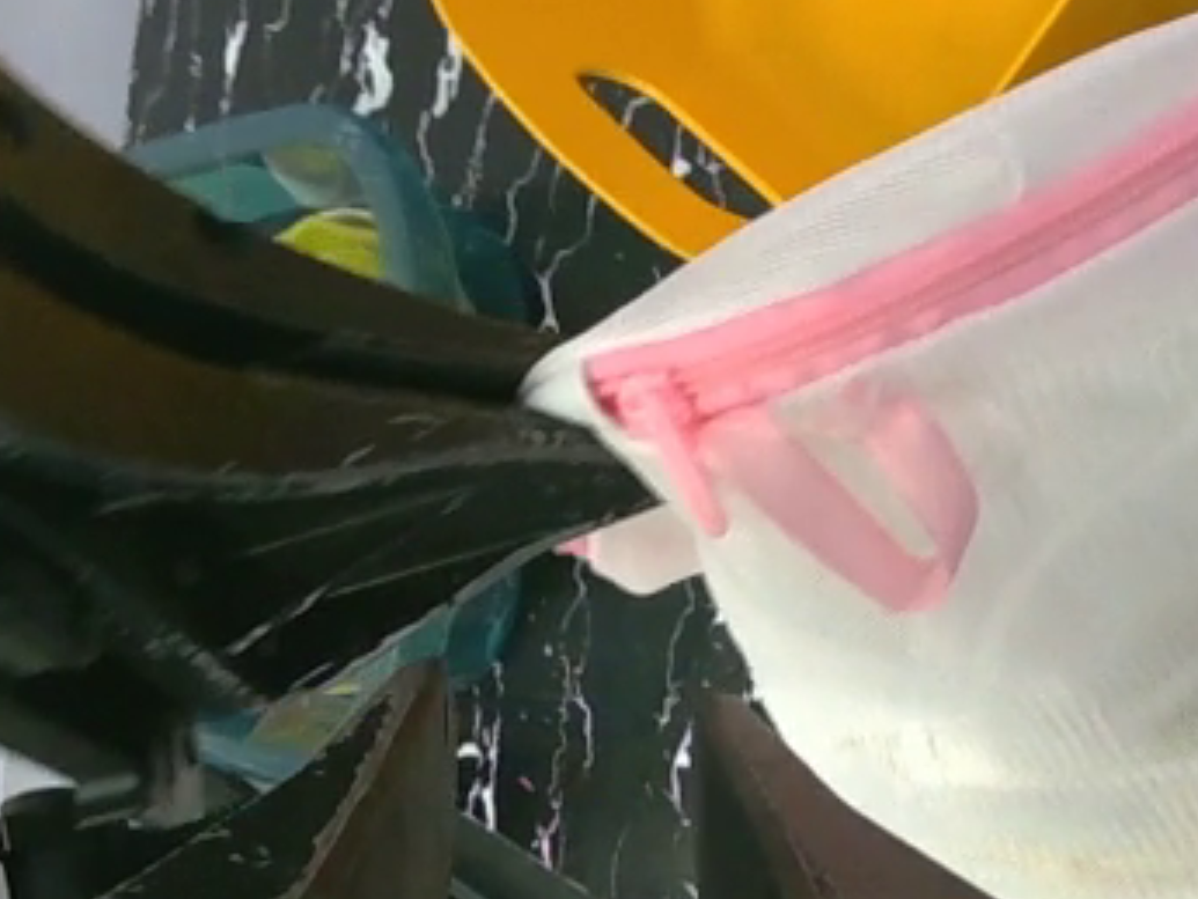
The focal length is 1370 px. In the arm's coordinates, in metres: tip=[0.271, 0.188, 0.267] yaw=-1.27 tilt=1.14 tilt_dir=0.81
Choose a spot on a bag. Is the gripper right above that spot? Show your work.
Bag: pixel (1109, 466)
Where the gripper would land: (934, 686)
Offset right in the picture ≈ 0.025 m
Offset up in the picture ≈ 0.031 m
Picture right, in the arm's axes = (cos(yaw), sin(yaw)) = (cos(-1.27), sin(-1.27)) = (0.296, -0.955)
Picture up, in the arm's axes = (-sin(yaw), cos(yaw)) = (0.955, 0.296)
Move = offset right · picture right + offset up · picture up = 0.025 · (0.296, -0.955) + 0.031 · (0.955, 0.296) = (0.037, -0.015) m
Goal = tip + move = (0.271, 0.188) + (0.037, -0.015) = (0.308, 0.173) m
Length of the move = √(0.037² + (-0.015)²) = 0.040 m
Lined up (within 0.02 m)? 0.040 ≥ 0.02, so no
